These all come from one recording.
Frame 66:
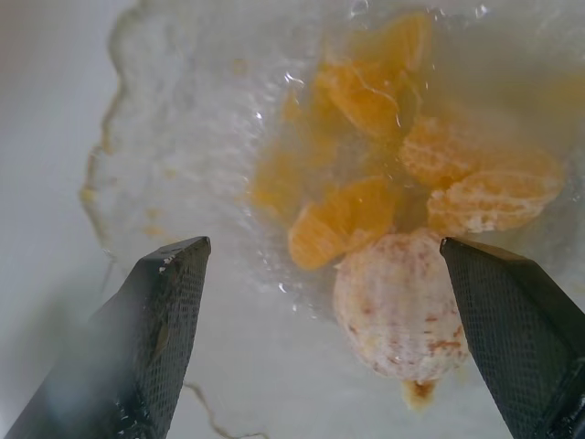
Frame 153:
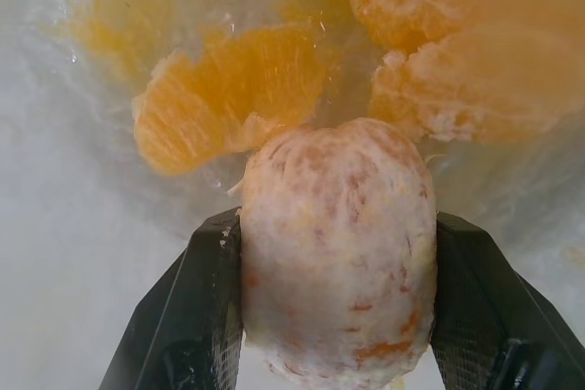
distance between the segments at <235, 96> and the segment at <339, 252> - 0.04 metres.
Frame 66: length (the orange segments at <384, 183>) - 0.05 metres.
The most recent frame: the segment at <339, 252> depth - 0.07 metres.
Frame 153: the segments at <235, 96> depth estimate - 0.08 metres.
